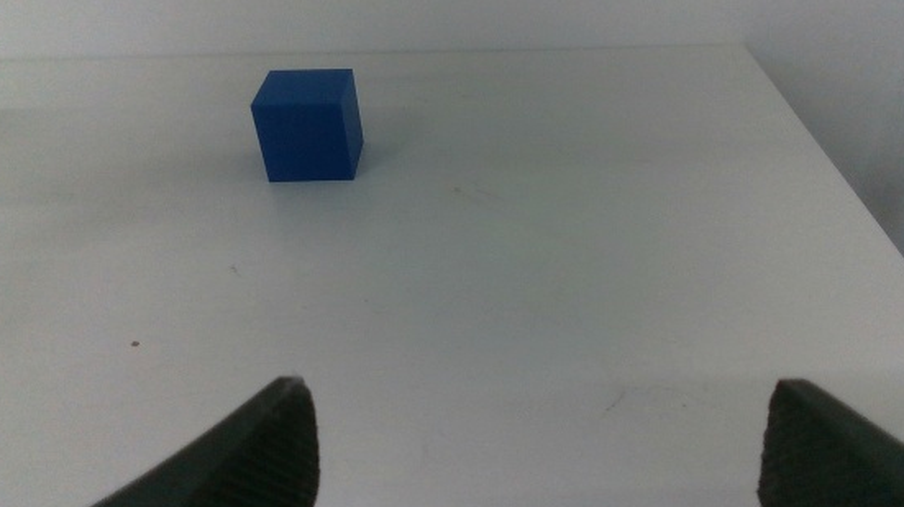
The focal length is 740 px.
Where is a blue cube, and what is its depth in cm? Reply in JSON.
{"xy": [304, 104], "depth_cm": 42.6}
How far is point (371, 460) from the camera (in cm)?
29.0
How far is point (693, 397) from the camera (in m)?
0.313
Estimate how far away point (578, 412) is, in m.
0.307
